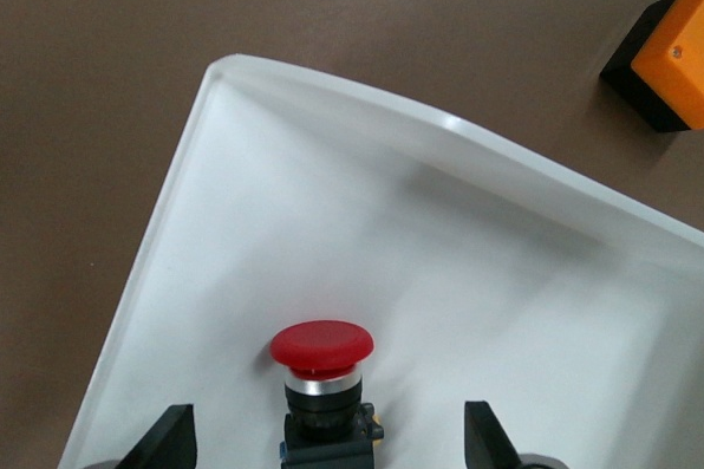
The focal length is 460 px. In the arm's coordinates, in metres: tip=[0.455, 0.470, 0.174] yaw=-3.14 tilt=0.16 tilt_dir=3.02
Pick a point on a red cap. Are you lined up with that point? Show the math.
Red cap: at (318, 349)
Going straight down, the gripper lands at: (327, 400)
Offset right in the image ≈ -0.003 m
Offset up in the image ≈ 0.019 m
Image right, in the arm's axes = (cos(yaw), sin(yaw)) = (cos(-3.14), sin(-3.14)) = (-1.000, -0.002)
Image up, in the arm's axes = (-sin(yaw), cos(yaw)) = (0.002, -1.000)
Move = offset right × image right + offset up × image up = -0.003 × (-1.000, -0.002) + 0.019 × (0.002, -1.000) = (0.003, -0.019) m
New position = tip + move = (0.455, 0.470) + (0.003, -0.019) = (0.458, 0.451) m
Distance to move = √(0.003² + (-0.019)²) = 0.019 m
Lined up (within 0.02 m)? 0.019 < 0.02, so yes
